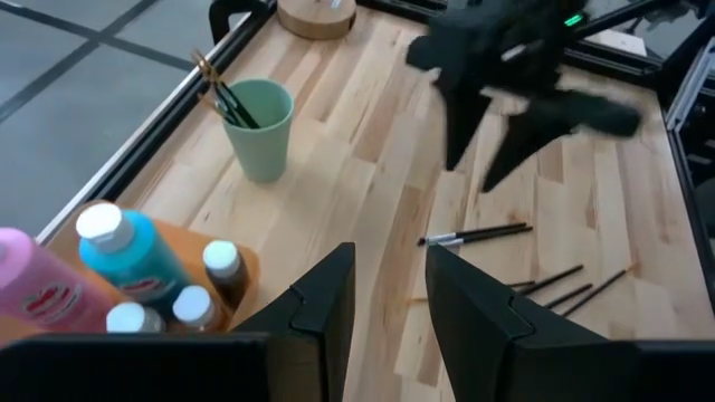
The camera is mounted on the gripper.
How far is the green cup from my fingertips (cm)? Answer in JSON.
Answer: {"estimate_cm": 31.7}
